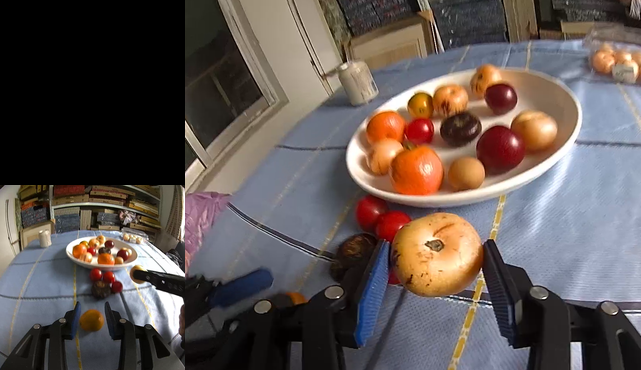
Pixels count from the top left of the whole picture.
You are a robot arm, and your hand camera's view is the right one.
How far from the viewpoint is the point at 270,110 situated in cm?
122.7

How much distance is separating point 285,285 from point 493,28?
4.561 ft

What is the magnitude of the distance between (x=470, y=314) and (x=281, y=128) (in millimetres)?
1423

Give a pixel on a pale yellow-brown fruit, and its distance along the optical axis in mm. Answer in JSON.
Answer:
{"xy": [437, 254], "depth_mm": 107}

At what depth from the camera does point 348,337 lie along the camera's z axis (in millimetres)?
63

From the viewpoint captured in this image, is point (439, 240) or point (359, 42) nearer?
point (439, 240)

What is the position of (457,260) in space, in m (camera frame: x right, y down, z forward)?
(0.020, 0.034, 0.106)

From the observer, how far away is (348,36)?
1486 mm

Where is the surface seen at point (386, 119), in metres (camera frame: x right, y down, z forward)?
(-0.030, -0.072, 0.266)

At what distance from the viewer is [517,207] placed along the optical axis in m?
0.183

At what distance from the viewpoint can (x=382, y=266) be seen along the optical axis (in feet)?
0.349

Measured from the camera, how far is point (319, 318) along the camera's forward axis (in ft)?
0.213

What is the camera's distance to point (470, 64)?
0.464 metres

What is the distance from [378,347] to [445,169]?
0.168m

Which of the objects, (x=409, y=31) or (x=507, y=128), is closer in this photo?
(x=507, y=128)

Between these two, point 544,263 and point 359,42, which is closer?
point 544,263

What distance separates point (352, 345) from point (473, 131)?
0.216 m

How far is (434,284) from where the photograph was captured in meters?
0.104
